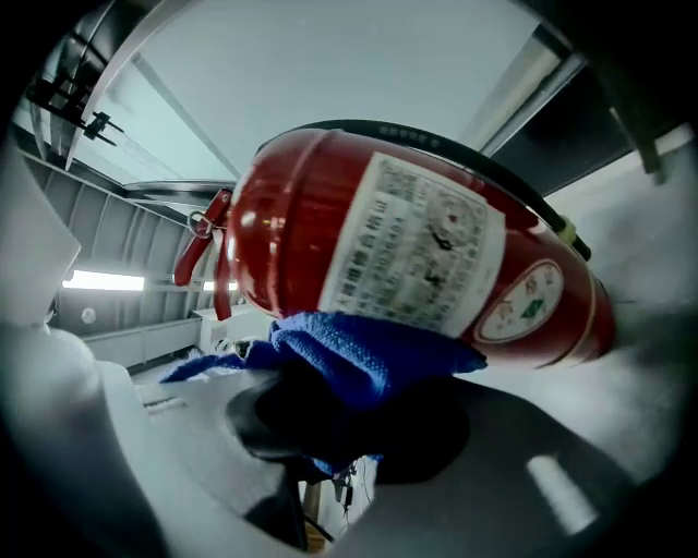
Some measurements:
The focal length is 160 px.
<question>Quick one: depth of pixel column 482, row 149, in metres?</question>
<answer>0.200 metres.</answer>
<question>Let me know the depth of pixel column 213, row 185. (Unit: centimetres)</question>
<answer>59.2 centimetres.</answer>
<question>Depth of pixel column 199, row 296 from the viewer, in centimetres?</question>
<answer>297.7 centimetres.</answer>
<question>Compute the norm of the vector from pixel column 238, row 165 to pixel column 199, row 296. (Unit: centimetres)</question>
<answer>408.5 centimetres.</answer>
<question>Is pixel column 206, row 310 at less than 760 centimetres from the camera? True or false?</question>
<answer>True.</answer>
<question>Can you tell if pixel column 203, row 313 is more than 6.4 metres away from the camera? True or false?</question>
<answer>False.</answer>
